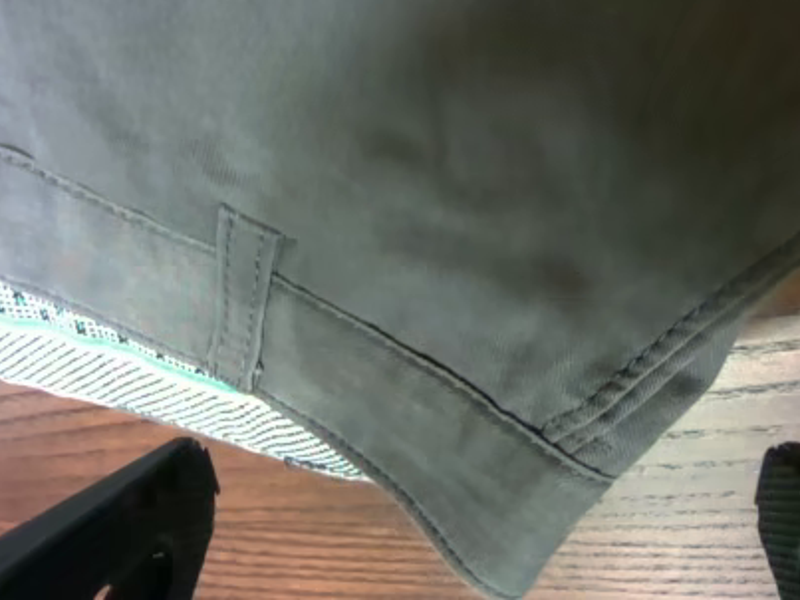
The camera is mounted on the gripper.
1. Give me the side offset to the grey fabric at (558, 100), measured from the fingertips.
Right: 11mm
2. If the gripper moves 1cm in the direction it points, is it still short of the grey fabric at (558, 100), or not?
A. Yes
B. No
A.
